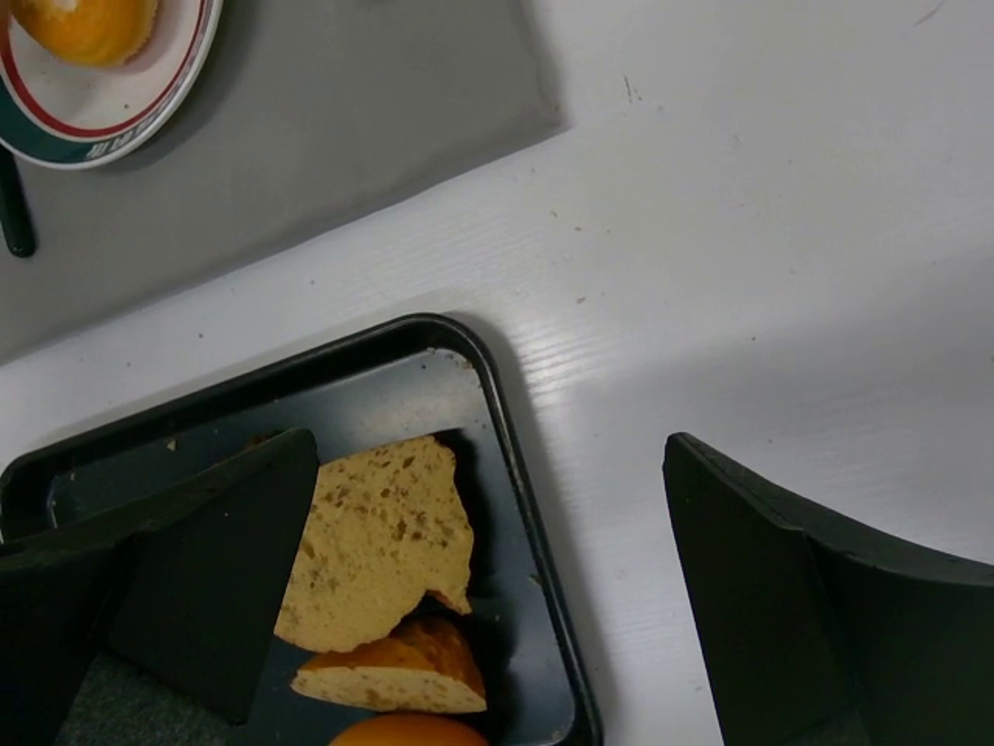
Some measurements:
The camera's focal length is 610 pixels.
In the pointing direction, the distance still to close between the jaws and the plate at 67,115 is 26.4 cm.
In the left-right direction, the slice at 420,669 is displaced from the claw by 3.4 cm left.
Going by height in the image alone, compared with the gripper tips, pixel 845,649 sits lower.
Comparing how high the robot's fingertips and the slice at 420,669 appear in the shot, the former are higher.
